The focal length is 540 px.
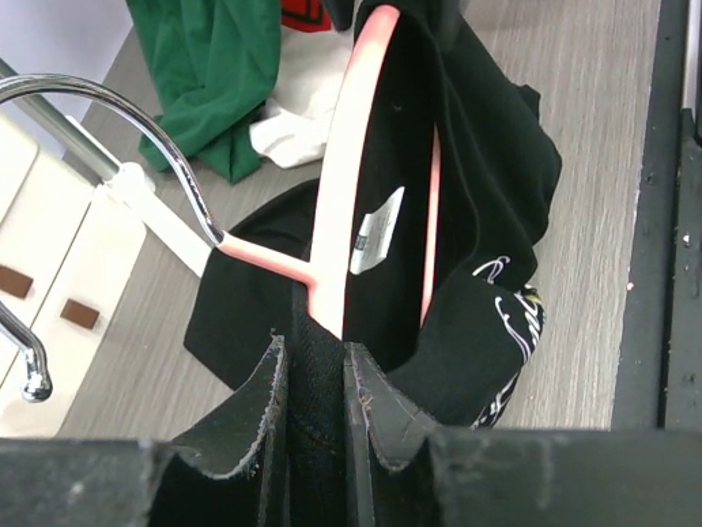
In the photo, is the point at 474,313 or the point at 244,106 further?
the point at 244,106

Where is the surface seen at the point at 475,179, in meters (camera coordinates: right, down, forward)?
(0.066, -0.045, 0.289)

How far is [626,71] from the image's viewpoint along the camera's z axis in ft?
1.74

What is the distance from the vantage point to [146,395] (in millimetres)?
520

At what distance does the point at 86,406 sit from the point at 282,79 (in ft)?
1.36

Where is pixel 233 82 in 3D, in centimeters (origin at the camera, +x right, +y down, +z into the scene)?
(-12.4, -19.0, 56.6)

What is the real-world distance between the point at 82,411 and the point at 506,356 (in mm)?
444

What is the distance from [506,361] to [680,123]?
0.33m

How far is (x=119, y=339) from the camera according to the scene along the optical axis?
56.0 cm

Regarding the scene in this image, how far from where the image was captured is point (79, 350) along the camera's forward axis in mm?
543

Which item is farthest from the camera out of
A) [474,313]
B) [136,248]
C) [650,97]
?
[136,248]

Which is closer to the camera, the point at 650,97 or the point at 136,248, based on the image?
the point at 650,97

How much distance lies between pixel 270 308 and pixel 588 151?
0.33 meters

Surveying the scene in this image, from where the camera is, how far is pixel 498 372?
0.30 meters

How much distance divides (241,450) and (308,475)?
2.15 inches

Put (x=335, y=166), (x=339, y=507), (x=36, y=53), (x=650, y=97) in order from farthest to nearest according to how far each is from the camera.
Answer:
(x=36, y=53) → (x=650, y=97) → (x=335, y=166) → (x=339, y=507)

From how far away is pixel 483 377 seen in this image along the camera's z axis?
11.59 inches

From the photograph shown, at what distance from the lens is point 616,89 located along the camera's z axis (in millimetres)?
524

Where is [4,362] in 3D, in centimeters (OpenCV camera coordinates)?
(-32.2, 9.2, 47.9)

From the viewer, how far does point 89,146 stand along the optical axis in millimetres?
571

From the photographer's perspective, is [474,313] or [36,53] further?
[36,53]

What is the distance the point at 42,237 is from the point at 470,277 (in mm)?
417

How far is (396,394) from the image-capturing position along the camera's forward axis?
105mm
